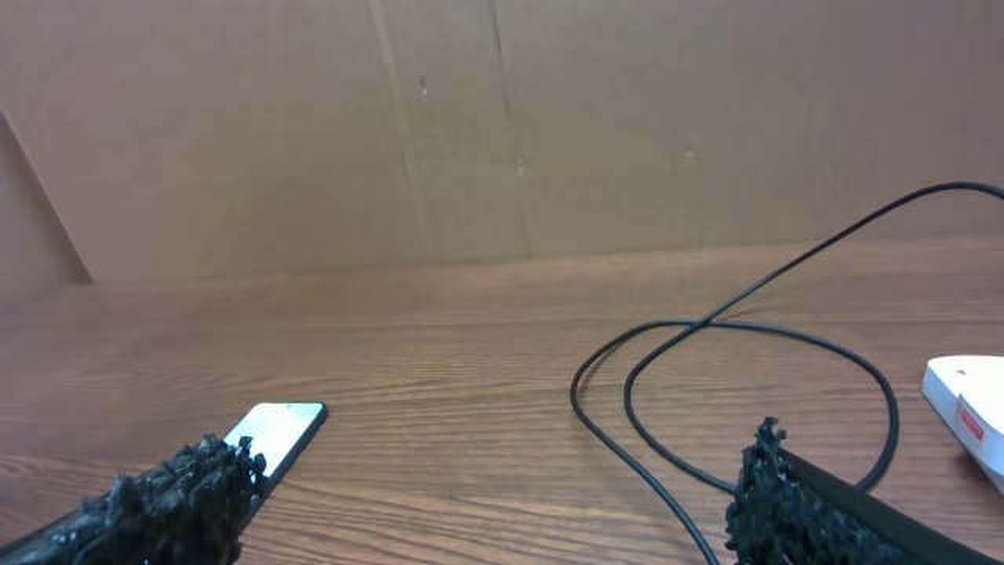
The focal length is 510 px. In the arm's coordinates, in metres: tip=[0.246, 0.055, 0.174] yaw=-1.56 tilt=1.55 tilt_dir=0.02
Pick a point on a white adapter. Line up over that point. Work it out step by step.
White adapter: pixel (978, 400)
Spot straight below the gripper: below the picture
Gap right in the picture: about 0.227 m
Gap up in the picture: about 0.142 m
Picture right, in the arm's axes = (cos(yaw), sin(yaw)) = (cos(-1.56), sin(-1.56)) = (0.011, -1.000)
Picture up, in the arm's axes = (-sin(yaw), cos(yaw)) = (1.000, 0.011)
Move = gap right * picture right + gap up * picture up = 0.227 * (0.011, -1.000) + 0.142 * (1.000, 0.011) = (0.144, -0.225) m
Target = tip + move = (0.246, 0.055) + (0.144, -0.225) = (0.390, -0.170) m
Distance to move = sqrt(0.144^2 + (-0.225)^2) = 0.267 m
Lined up to begin with (within 0.02 m)? 0.267 >= 0.02, so no
